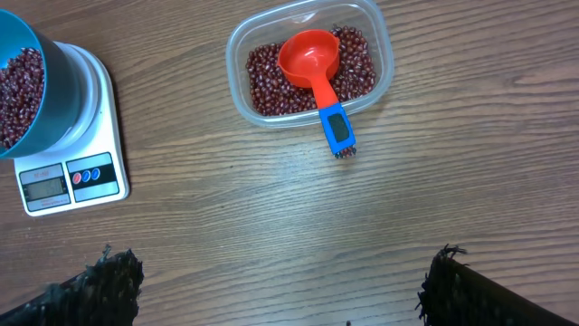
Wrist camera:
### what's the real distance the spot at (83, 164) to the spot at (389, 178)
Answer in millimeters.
Straight line: 384 mm.

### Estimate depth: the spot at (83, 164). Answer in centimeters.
About 38 cm.

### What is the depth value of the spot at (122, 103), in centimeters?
40 cm.

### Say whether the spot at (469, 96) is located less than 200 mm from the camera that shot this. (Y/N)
N

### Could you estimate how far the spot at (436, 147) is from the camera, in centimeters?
33 cm from the camera.

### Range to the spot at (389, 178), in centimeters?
Maybe 33 cm.

